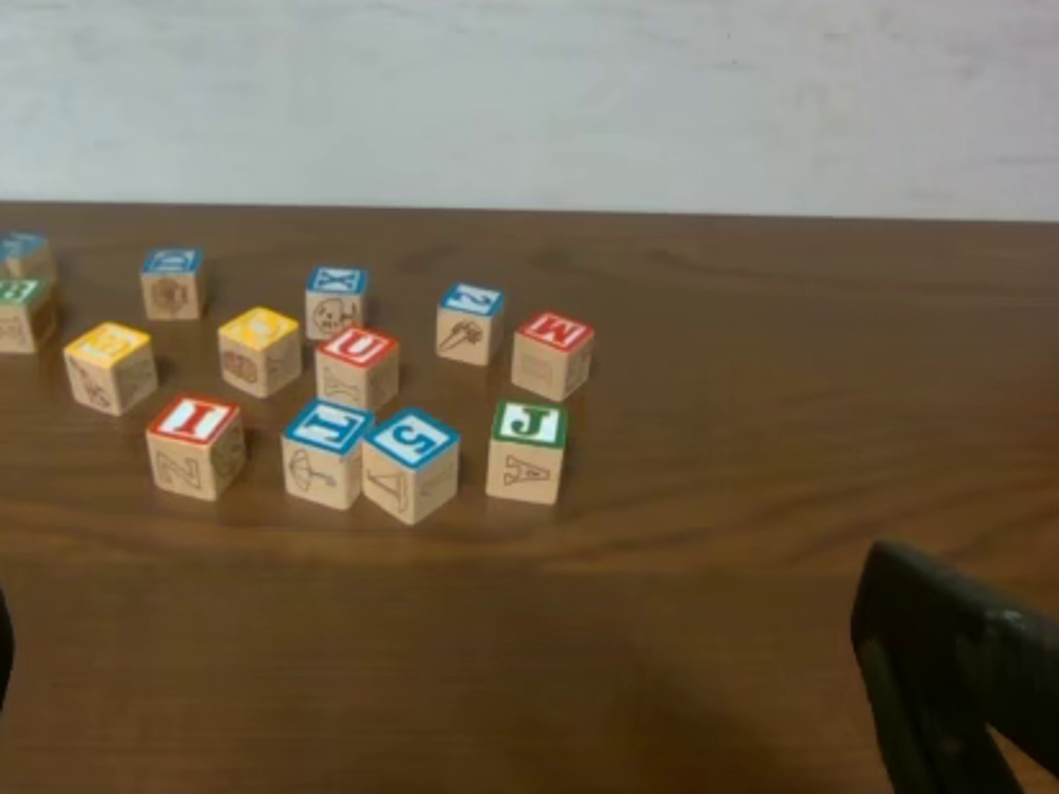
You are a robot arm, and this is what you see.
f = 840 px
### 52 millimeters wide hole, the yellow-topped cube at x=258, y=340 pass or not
yes

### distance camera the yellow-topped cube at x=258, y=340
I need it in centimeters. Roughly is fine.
I'd say 40 centimeters.

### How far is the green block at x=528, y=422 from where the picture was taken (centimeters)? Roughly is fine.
The camera is 35 centimeters from the green block at x=528, y=422.

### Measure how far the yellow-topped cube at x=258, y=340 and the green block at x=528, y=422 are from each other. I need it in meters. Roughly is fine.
About 0.14 meters.

